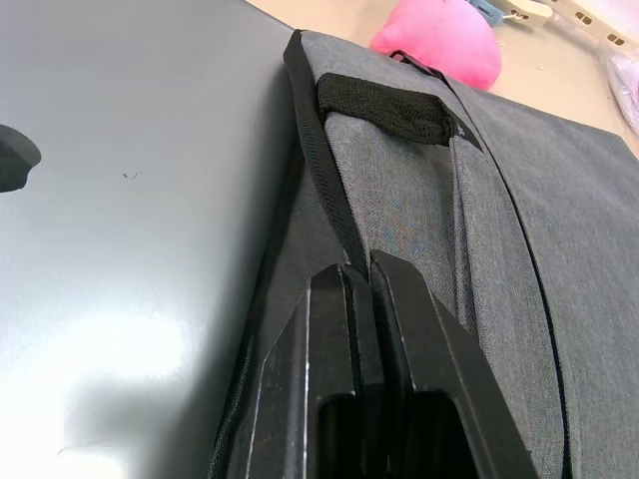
the point at [286, 172] distance from lens: 6 inches
d(the point at [220, 337], the point at [470, 360]): 3 inches
the point at [127, 311] / the point at [594, 71] distance: 23 inches
the point at [546, 350] depth value: 4 inches
real distance the point at [92, 458] to the point at [286, 172]: 4 inches
